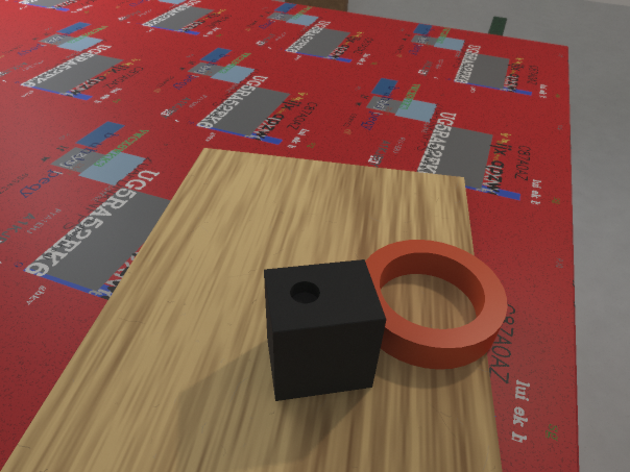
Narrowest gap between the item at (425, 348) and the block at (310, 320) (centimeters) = 0.5
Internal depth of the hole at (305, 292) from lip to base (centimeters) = 1.0
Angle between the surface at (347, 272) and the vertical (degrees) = 90
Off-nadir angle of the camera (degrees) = 49
